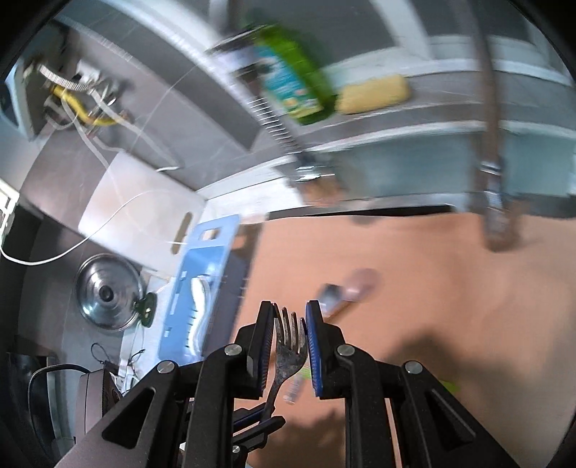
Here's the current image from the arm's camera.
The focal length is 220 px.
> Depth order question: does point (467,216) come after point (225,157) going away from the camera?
Nope
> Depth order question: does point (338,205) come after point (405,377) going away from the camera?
Yep
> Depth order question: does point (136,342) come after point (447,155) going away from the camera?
Yep
